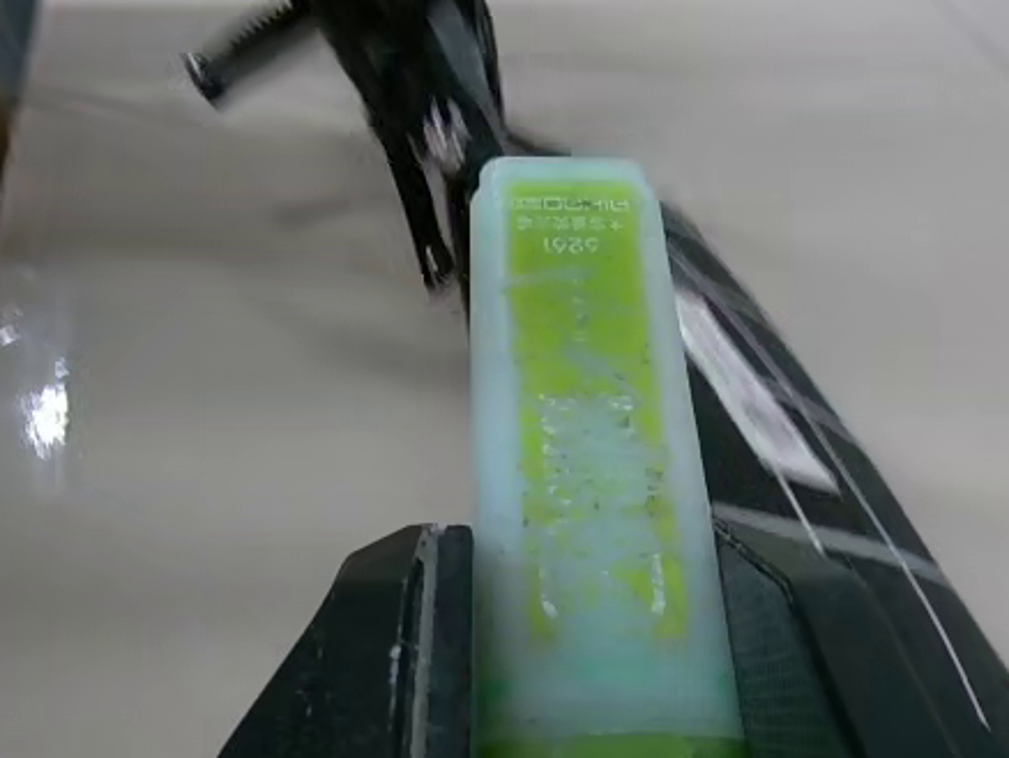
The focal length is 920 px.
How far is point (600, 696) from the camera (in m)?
0.081
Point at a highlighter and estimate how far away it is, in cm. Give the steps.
Position in the image: (572, 459)
Endpoints: (475, 590), (719, 580)
Size in the image = √((719 - 475)² + (590 - 580)²) = 244 px
Real size ≈ 2.4 cm
Depth = focal length × real size / size in the image = 920 × 2.4 / 244 = 9.0 cm
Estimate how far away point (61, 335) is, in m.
0.273
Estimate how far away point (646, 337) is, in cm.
10.5
